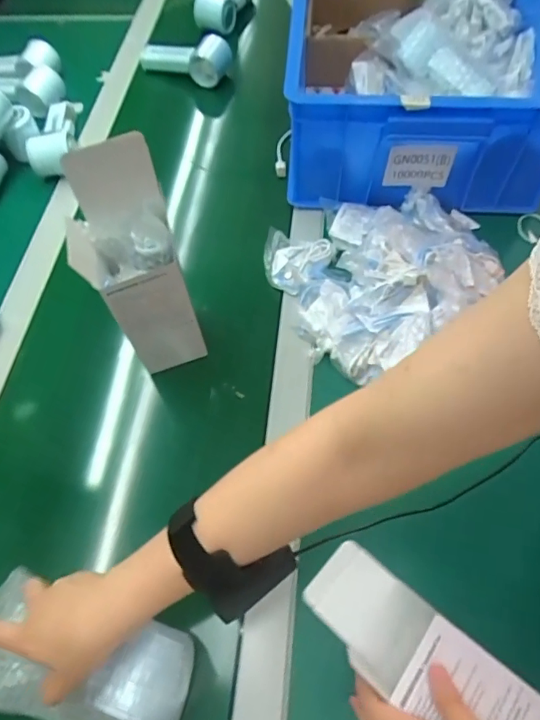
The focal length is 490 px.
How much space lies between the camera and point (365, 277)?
1.819ft

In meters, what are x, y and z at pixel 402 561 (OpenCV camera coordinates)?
(0.125, 0.190, 0.462)

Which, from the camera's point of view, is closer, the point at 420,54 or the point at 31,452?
the point at 420,54

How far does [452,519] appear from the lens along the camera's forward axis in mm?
459

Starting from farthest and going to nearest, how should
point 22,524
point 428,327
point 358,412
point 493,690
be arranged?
point 22,524 > point 428,327 > point 493,690 > point 358,412

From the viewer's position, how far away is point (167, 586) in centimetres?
33.2

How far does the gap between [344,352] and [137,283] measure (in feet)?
0.778

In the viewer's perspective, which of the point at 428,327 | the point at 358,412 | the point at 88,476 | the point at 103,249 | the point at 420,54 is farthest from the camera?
the point at 88,476

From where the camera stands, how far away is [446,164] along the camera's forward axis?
0.597 m

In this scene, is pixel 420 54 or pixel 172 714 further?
pixel 420 54

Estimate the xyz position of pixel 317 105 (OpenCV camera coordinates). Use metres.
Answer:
(0.052, -0.278, 0.534)

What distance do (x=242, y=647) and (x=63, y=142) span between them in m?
0.654

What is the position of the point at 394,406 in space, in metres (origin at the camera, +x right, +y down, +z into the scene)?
(0.068, 0.026, 0.268)

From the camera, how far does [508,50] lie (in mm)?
711

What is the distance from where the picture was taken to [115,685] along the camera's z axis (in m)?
0.363

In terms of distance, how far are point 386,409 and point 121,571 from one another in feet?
0.725

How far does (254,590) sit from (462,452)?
0.189 m

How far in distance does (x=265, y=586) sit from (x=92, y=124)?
0.849m

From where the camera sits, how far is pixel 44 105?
0.747m

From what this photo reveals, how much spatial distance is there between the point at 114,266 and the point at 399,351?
12.04 inches

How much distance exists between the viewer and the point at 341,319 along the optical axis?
54.7cm

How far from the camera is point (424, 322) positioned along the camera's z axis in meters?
0.526

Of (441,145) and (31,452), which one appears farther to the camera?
(31,452)
